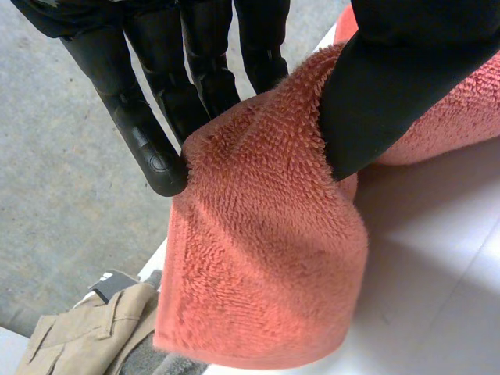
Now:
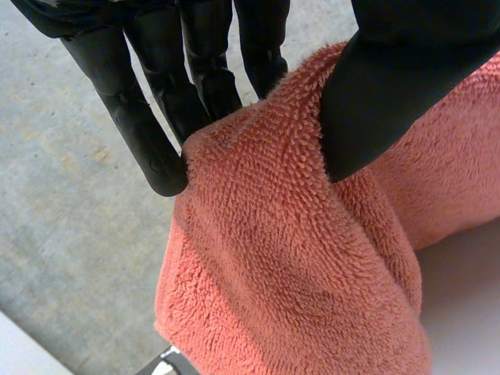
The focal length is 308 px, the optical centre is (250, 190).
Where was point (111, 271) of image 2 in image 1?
[22, 219]
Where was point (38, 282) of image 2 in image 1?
out of view
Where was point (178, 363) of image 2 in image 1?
[101, 287]
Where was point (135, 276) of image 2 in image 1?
[51, 220]
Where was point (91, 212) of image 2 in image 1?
out of view
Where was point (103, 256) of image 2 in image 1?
[8, 205]
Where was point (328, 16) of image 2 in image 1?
out of view
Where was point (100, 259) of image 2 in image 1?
[5, 209]
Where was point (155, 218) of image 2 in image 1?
[60, 156]
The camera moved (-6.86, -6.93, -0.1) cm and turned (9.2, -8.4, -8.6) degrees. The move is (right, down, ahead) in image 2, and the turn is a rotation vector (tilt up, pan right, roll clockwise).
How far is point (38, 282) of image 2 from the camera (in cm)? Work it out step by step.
Match in image 1: out of view, so can't triangulate
Depth ≈ 57.1 cm
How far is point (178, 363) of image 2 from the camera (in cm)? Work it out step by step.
Match in image 1: (101, 287)
Lens distortion: small
With the camera's turn undone = (101, 287) rotated by (-9.2, 8.4, 8.6) degrees = (130, 316)
Parallax in x = 130 − 178 = -48 px
Pixels from centre = 130 − 250 = -120 px
Depth = (focal length × move right − pixels from centre × move ahead) / parallax = (308 × (-6.86) − (-120) × (-0.1)) / (-48) = (-2112.88 − 12) / (-48) = -2124.88 / (-48) = 44.3 cm
